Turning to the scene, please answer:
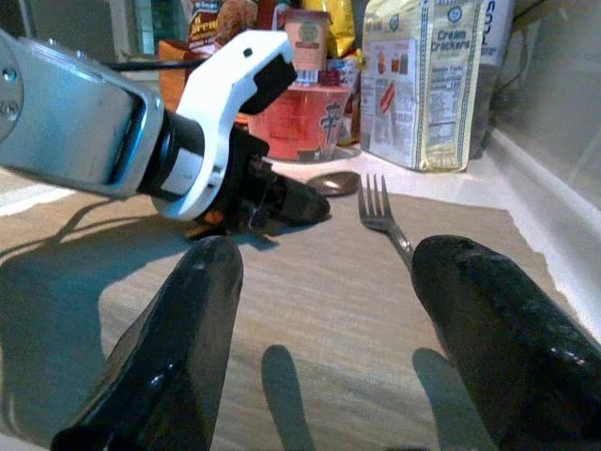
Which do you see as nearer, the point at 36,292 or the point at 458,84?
the point at 36,292

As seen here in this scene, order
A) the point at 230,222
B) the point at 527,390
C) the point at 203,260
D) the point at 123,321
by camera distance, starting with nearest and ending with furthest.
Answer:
1. the point at 527,390
2. the point at 203,260
3. the point at 123,321
4. the point at 230,222

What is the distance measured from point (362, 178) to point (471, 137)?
20.2cm

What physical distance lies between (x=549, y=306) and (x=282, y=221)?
200 millimetres

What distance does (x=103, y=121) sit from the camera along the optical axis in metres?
0.16

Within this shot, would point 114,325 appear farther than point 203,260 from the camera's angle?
Yes

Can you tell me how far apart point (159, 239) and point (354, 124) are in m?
0.39

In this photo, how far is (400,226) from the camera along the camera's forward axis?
0.27 meters

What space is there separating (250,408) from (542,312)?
0.445ft

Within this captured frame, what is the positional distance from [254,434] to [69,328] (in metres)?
0.10

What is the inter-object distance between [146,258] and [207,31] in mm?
465

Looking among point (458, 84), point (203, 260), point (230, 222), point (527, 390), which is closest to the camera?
point (527, 390)

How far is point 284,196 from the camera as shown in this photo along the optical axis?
0.23 meters

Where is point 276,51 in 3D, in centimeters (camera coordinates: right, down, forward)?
(-1.2, -9.1, 20.1)

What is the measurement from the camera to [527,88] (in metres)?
0.46

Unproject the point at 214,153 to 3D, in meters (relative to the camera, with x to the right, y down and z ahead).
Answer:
(-0.043, -0.035, 0.192)

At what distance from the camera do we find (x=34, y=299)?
0.624 ft

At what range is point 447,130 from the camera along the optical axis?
42.8cm

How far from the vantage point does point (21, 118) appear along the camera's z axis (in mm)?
135

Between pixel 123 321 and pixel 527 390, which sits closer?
pixel 527 390

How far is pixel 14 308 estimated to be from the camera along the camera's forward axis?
19.7cm

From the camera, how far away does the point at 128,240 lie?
22.4 centimetres

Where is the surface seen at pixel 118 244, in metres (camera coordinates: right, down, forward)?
(-0.104, 0.013, 0.217)
